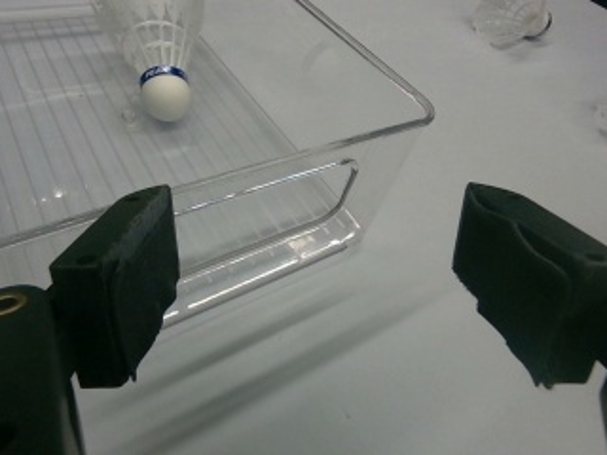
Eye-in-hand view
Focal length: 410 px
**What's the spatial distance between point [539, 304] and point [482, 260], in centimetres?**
Just about 1.7 centimetres.

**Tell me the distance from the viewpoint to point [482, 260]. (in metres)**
That's 0.095 metres.

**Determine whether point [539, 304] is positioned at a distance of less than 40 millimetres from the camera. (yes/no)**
no

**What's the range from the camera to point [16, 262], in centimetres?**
Its depth is about 8.9 centimetres.

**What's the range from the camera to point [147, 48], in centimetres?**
The camera is 21.7 centimetres from point [147, 48].

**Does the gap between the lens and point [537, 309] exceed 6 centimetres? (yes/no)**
yes

